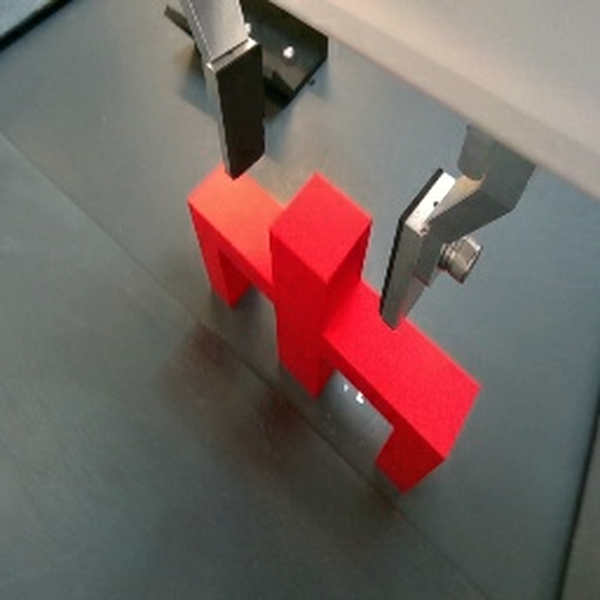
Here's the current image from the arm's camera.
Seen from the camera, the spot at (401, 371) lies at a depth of 15.8 centimeters.
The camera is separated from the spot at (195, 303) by 25.1 centimeters.
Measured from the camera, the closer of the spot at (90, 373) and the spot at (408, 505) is the spot at (90, 373).
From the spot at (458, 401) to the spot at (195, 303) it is 17.1 centimeters.
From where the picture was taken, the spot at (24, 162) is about 28.2 centimeters away.
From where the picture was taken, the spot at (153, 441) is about 14.9 centimeters away.
